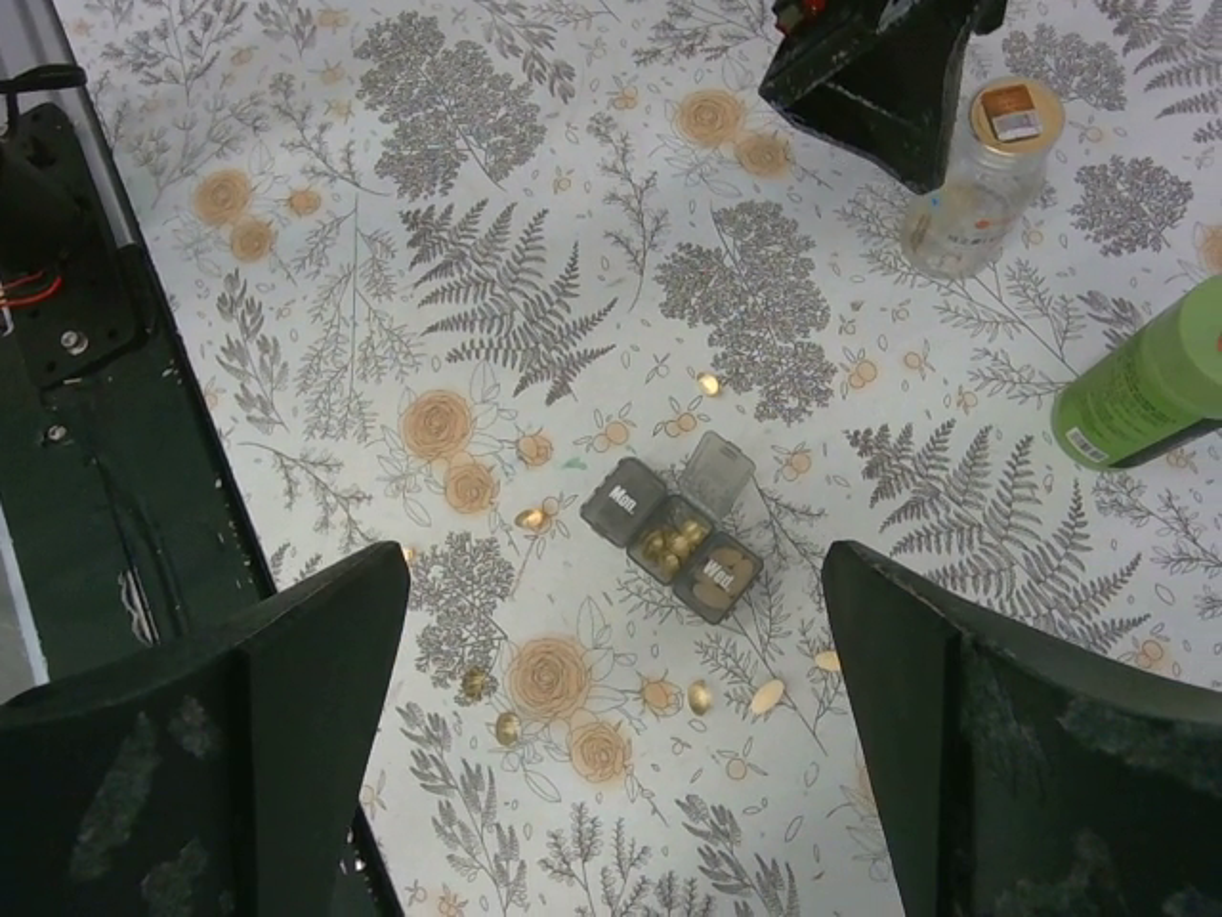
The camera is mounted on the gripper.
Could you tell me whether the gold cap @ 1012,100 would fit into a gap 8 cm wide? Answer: Yes
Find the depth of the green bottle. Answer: 29.2 cm
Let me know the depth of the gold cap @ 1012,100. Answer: 30.8 cm
